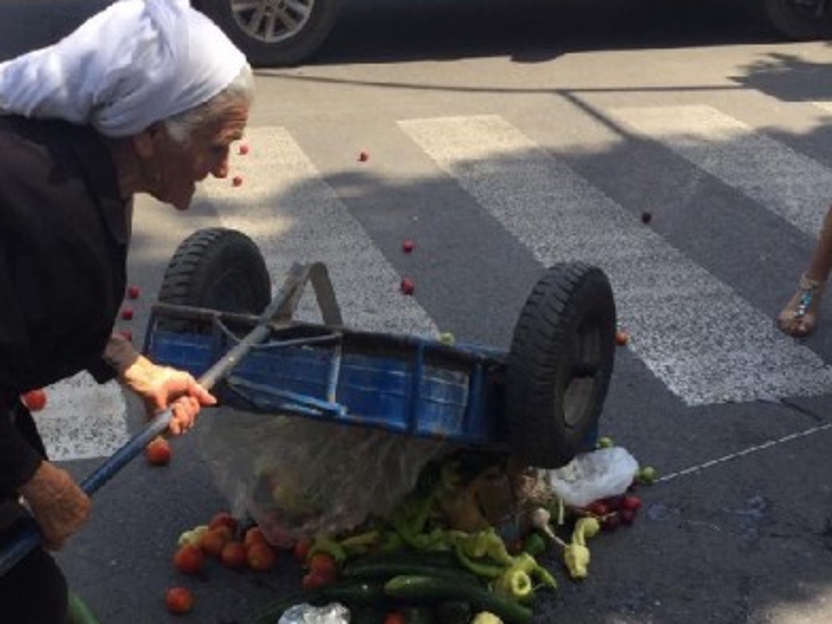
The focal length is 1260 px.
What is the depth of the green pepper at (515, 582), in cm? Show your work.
Opposite edges: (492, 584), (533, 584)
Actual span ~ 11.9 cm
Span in pixels = 533 - 492 = 41 px
Depth = focal length * actual span / span in pixels = 1260 * 11.9 / 41 = 365.7 cm
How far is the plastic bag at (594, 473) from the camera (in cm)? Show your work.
Opposite edges: (551, 491), (638, 462)
Actual span ~ 29.3 cm
Span in pixels = sqrt((638 - 551)**2 + (491 - 462)**2) = 92 px
Depth = focal length * actual span / span in pixels = 1260 * 29.3 / 92 = 401.3 cm
